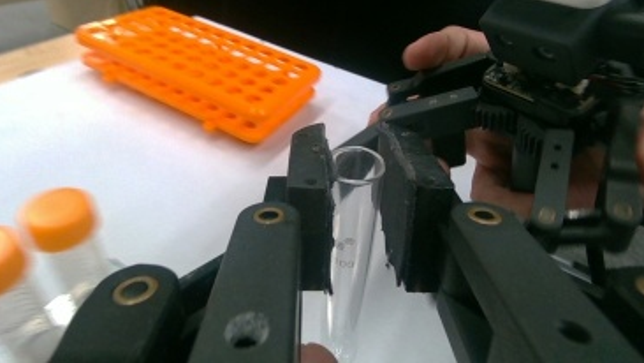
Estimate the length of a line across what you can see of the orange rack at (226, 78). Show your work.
Actual span ≈ 24.7 cm
Edges: (78, 29), (297, 109)
Span in pixels = √((297 - 78)² + (109 - 29)²) = 233 px
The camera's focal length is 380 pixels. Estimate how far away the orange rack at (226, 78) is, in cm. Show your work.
Depth = focal length · actual span / span in pixels = 380 · 24.7 / 233 = 40.3 cm
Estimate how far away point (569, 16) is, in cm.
15.1
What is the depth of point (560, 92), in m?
0.17
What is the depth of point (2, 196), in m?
0.28
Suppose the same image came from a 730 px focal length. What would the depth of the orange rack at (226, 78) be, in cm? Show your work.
Depth = focal length · actual span / span in pixels = 730 · 24.7 / 233 = 77.4 cm
